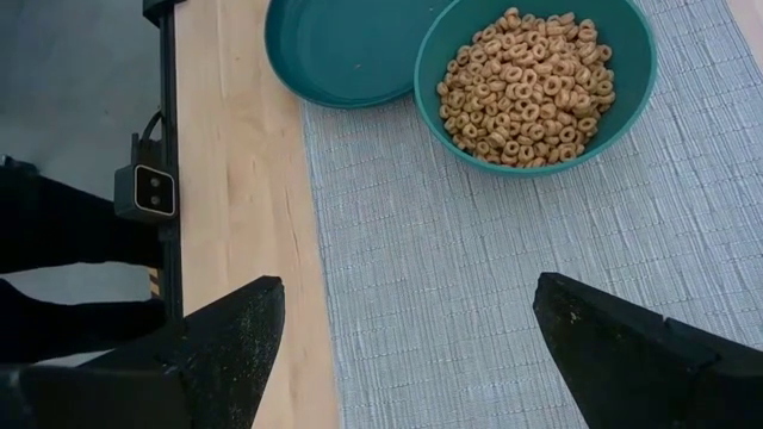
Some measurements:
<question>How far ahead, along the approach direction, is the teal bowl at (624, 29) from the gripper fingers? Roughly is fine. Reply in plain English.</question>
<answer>Measured along the approach axis, the fingertips are short of the teal bowl at (624, 29) by 19 cm.</answer>
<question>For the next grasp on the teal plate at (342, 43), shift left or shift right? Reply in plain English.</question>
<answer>The side of the gripper that the teal plate at (342, 43) is on is the left.</answer>
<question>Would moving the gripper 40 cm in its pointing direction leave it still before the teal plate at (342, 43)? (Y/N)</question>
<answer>N</answer>
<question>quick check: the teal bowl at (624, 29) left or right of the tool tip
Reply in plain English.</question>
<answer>The lateral correction needed for the teal bowl at (624, 29) is to the right.</answer>
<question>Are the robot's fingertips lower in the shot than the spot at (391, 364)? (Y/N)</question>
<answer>N.</answer>
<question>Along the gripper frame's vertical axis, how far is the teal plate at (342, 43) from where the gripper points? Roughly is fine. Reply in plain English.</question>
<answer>The up/down move of the end effector in its own frame that lines it up with the teal plate at (342, 43) is 8 cm up.</answer>
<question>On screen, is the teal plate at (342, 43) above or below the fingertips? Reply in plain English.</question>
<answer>In the camera image, the teal plate at (342, 43) is above the fingertips.</answer>
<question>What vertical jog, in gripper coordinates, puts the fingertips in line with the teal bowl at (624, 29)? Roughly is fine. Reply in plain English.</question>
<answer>For the arm to point straight at the teal bowl at (624, 29), its up/down shift in the tool frame is 8 cm up.</answer>
